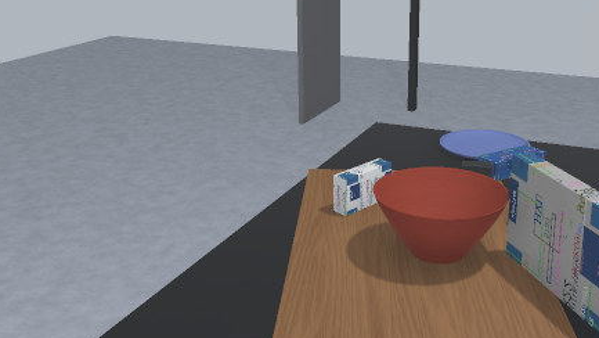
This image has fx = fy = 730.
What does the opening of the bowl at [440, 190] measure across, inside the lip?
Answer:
Around 16.8 cm.
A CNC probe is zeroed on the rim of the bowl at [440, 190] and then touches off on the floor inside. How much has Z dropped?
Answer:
Around 7.8 cm.
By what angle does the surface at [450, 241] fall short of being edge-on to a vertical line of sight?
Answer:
Around 32°.
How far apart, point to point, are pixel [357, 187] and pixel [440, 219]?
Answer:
Around 22.8 cm.
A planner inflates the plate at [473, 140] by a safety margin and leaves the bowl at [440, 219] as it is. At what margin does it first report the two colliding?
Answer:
Around 25.8 cm.
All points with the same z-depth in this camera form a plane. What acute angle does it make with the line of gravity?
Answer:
Around 21°.
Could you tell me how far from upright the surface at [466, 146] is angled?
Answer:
Around 87°.
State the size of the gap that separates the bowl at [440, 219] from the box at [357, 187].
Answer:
Around 7.6 cm.
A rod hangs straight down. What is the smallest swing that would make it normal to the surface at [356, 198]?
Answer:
Around 90°.
